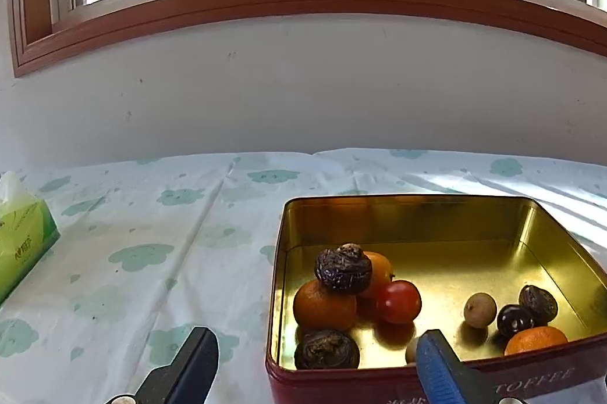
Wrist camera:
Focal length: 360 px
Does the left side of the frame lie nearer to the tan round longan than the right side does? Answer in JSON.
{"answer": "no"}
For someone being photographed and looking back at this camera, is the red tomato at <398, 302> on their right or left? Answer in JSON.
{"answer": "left"}
